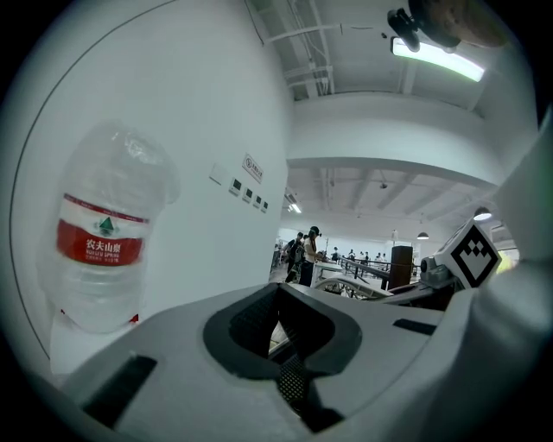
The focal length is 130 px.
* **shallower of the surface at [194, 143] and the surface at [311, 104]:** The surface at [194, 143].
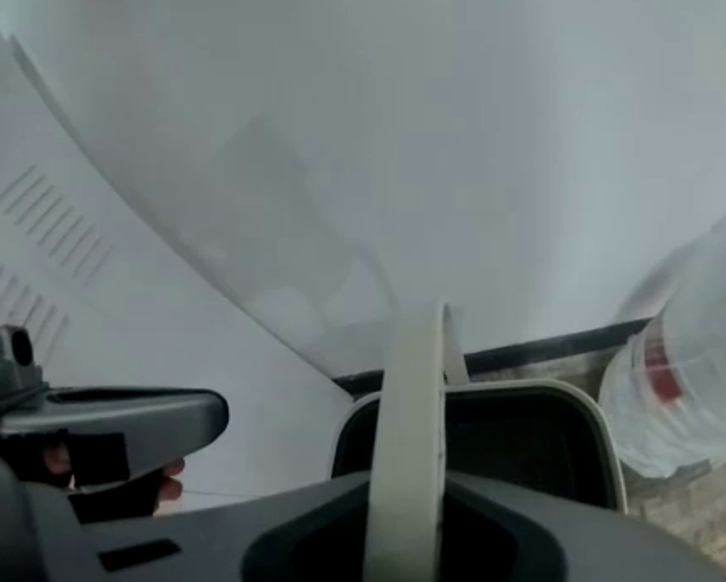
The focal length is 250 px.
* **shallower of the surface at [567, 204] and the surface at [247, 399]:** The surface at [567, 204].
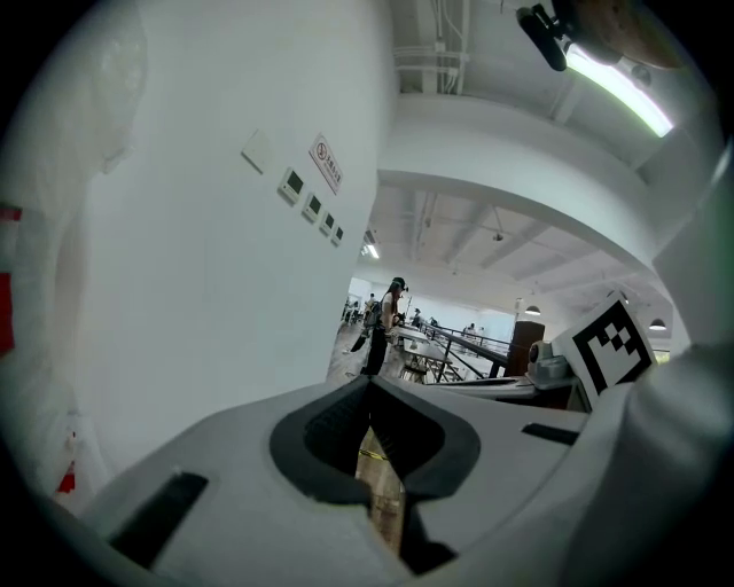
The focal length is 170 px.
* **shallower of the surface at [469, 193] and the surface at [507, 281]:** The surface at [469, 193].
